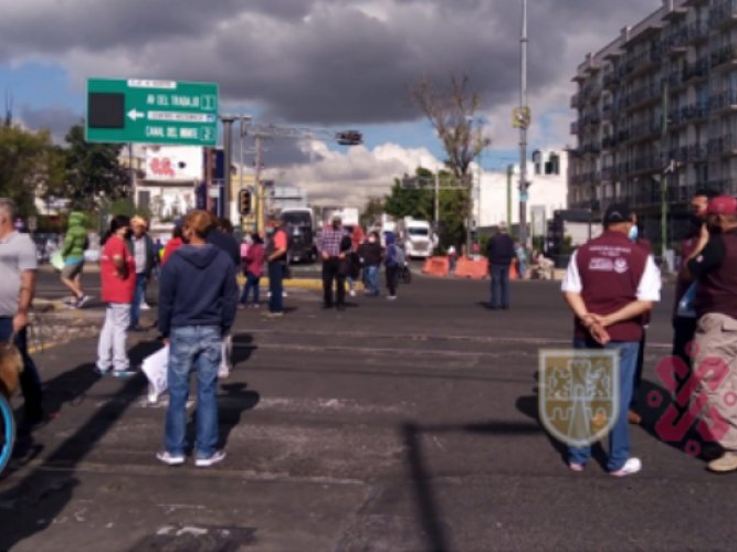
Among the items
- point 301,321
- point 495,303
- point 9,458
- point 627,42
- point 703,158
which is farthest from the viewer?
point 627,42

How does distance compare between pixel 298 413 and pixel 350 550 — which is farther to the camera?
pixel 298 413

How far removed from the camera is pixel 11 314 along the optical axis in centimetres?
714

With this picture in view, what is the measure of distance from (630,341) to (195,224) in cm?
320

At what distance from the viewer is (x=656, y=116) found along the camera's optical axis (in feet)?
241

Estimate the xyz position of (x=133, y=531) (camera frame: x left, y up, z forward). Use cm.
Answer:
(136, -148, 545)

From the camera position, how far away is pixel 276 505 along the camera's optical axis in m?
5.96

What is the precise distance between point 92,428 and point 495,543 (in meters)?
4.07

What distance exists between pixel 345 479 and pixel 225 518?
111cm

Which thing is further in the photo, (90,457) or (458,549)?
(90,457)

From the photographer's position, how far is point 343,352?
12.5m

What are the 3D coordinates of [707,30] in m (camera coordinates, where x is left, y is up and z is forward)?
(-22.85, 16.56, 64.24)

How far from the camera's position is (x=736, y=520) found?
569 cm

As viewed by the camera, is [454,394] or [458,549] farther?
[454,394]

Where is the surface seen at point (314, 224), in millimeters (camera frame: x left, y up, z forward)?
(3259, 3092, 56950)

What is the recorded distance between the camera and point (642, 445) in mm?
7540

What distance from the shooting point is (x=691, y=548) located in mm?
5228

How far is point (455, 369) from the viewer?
11.2 metres

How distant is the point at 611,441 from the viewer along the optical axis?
6559 millimetres

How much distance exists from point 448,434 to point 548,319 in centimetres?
1010

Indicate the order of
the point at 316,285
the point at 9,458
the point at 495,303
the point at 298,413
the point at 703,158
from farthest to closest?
the point at 703,158, the point at 316,285, the point at 495,303, the point at 298,413, the point at 9,458

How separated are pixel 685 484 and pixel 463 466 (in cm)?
152

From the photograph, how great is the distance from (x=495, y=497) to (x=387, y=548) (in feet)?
3.84
